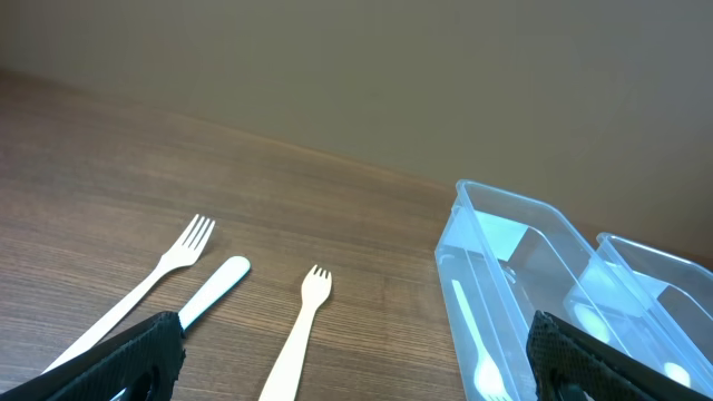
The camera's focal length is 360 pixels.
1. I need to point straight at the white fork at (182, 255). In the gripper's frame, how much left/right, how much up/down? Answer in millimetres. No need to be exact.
left: 159, then down: 117
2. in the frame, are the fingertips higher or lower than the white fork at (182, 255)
lower
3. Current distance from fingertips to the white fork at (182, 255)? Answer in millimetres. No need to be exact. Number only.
283
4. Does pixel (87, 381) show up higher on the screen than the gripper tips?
no
